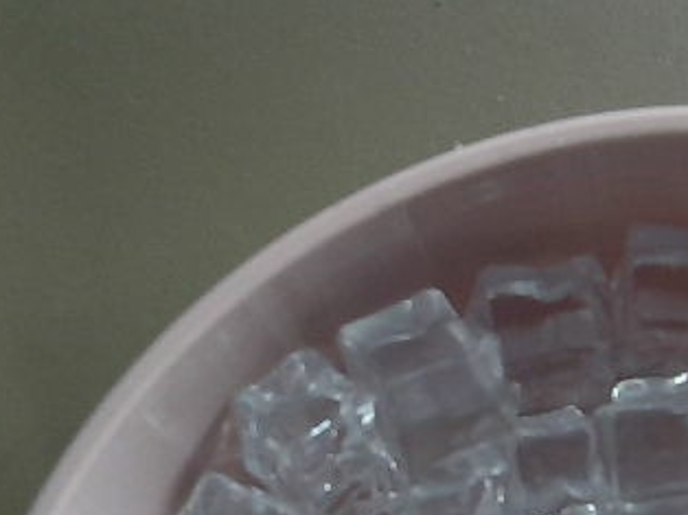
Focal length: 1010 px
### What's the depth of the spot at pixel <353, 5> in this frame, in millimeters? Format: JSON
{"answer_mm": 231}

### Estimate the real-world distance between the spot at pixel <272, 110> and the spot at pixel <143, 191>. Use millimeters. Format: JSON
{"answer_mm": 34}

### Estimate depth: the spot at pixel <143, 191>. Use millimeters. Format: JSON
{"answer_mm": 233}

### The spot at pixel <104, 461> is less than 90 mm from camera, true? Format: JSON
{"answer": false}

